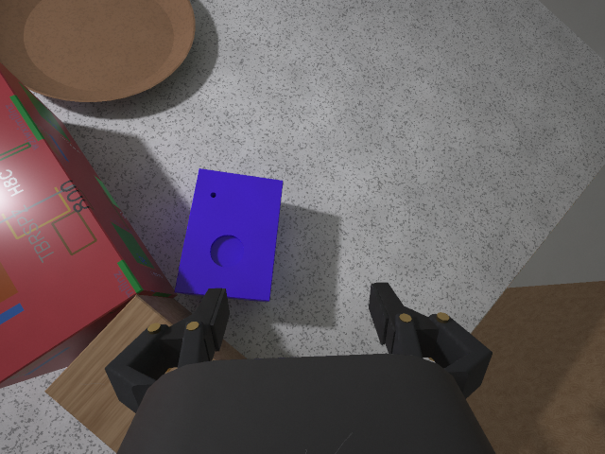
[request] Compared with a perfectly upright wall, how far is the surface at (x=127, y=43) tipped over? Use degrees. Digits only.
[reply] 90
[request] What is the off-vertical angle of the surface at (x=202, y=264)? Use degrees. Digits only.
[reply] 90
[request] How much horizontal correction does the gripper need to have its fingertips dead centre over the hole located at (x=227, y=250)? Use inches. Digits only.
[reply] 2
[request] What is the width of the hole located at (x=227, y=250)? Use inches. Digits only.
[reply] 1
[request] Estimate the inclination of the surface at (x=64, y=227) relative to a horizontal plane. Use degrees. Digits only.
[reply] 0
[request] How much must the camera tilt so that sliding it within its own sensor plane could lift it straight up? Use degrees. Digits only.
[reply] 72
